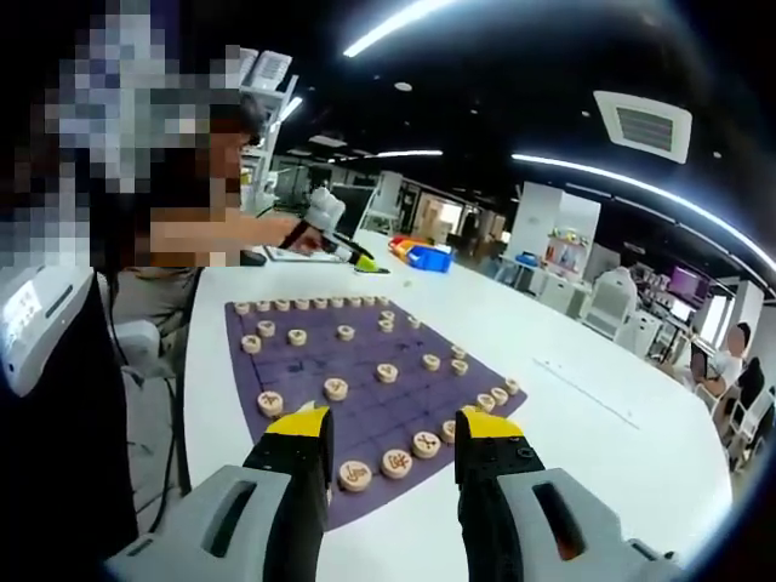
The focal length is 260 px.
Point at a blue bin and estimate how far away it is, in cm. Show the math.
Location: (427, 260)
Edges: (406, 256), (449, 262)
Size in the image = √((449 - 406)² + (262 - 256)²) = 43 px
Physical size ≈ 18.2 cm
Depth = focal length · physical size / size in the image = 260 · 18.2 / 43 = 110.0 cm
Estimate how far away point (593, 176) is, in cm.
306.3
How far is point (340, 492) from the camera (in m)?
0.159
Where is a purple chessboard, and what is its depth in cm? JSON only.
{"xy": [378, 418], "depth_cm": 25.4}
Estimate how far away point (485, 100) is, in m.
2.263
